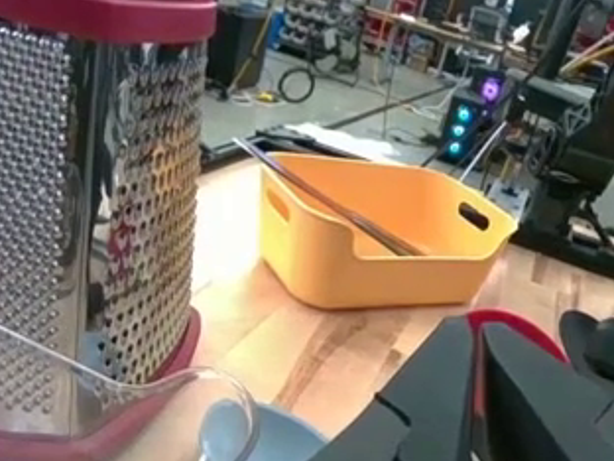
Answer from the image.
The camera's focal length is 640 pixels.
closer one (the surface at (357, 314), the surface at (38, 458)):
The surface at (38, 458)
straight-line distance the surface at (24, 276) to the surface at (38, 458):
0.081 m
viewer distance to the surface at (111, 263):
0.293 m
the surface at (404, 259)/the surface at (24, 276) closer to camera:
The surface at (24, 276)
